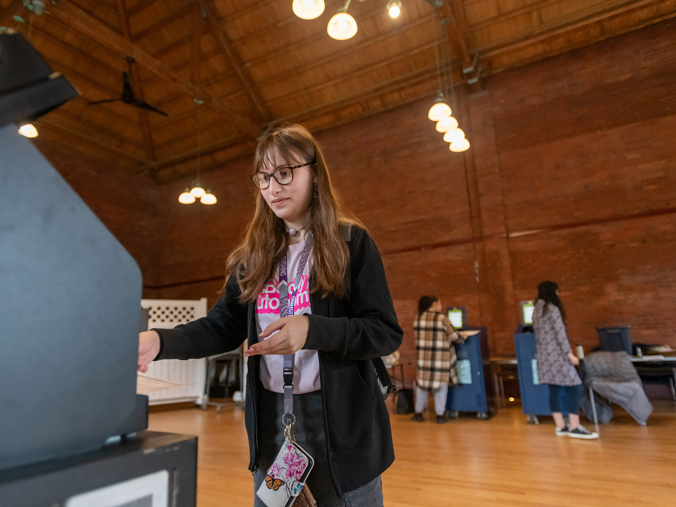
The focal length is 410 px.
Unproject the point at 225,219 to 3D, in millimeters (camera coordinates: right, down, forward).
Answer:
(-2560, -777, 9319)

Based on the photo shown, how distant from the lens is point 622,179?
602cm

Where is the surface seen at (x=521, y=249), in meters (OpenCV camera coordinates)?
(2.88, -0.07, 6.50)

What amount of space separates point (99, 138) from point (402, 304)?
24.8 ft

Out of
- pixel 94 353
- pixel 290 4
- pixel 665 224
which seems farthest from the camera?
pixel 290 4

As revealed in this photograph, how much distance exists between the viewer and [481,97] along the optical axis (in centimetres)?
714

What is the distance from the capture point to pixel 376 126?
7.97m

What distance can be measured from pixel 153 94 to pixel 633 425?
31.9 ft

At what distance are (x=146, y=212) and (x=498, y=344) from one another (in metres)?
8.63

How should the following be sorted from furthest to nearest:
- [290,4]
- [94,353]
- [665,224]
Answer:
[290,4]
[665,224]
[94,353]

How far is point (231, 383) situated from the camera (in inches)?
305

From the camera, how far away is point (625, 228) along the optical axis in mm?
5899

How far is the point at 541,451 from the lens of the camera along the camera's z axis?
10.9 feet

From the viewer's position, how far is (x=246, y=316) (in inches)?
42.3

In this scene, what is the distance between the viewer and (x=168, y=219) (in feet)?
33.5

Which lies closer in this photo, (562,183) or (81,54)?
(562,183)

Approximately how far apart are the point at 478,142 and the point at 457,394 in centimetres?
424

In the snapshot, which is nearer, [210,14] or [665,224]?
[665,224]

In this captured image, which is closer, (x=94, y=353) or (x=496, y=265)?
(x=94, y=353)

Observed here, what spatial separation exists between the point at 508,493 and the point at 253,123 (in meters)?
7.97

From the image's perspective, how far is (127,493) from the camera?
332mm

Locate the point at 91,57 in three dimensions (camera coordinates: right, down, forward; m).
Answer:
(-4.67, -3.72, 7.69)

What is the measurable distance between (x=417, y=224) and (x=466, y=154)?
1451 mm
